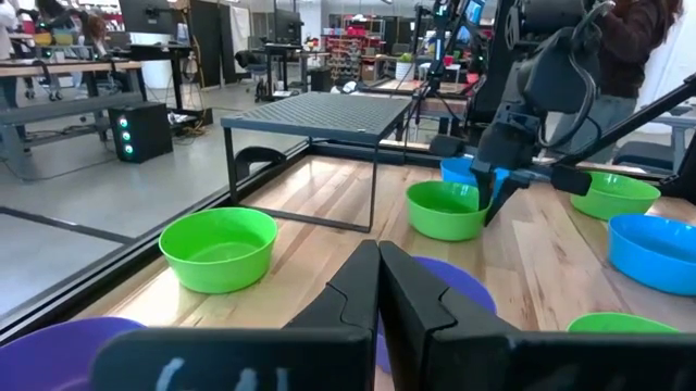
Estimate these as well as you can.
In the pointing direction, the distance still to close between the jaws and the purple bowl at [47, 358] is 9.1 centimeters.
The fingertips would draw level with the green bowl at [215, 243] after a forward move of 27.9 centimeters.
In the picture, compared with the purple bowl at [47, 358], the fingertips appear higher.
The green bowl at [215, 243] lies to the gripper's left.
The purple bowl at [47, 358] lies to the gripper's left.
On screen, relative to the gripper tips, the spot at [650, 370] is lower.
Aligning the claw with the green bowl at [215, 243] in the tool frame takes 17.2 centimeters left and 13.8 centimeters down.
